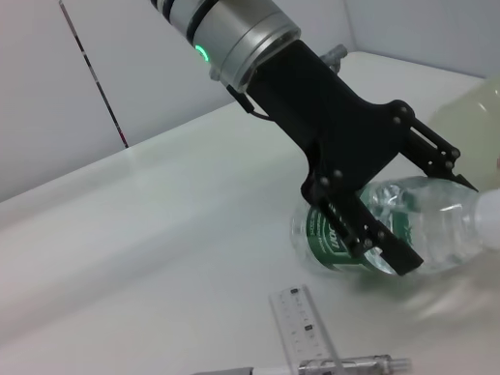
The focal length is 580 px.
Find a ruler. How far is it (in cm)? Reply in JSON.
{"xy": [305, 338], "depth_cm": 38.3}
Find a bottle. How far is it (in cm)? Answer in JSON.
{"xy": [451, 222], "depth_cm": 32.7}
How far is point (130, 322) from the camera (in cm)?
46.4
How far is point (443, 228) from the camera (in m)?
0.33
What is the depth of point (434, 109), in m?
0.65
